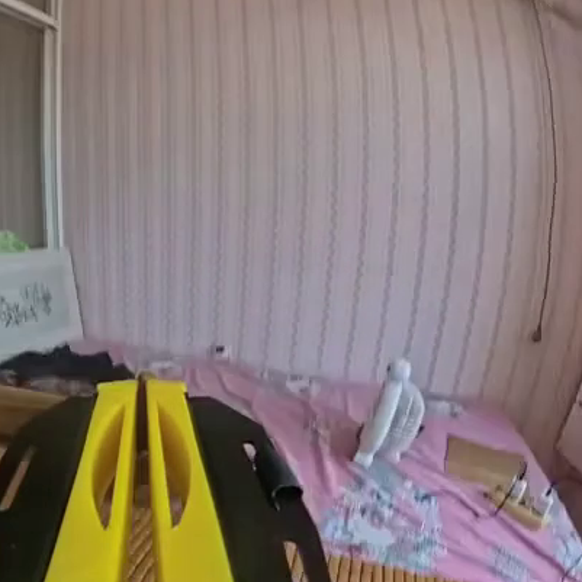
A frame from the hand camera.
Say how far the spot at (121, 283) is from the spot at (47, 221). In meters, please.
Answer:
~0.61 m
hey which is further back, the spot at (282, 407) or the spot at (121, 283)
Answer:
The spot at (121, 283)
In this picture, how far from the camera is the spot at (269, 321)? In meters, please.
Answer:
~2.11 m
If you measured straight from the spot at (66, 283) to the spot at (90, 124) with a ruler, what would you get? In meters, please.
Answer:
~0.95 m
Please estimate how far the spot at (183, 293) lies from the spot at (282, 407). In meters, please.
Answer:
~0.89 m
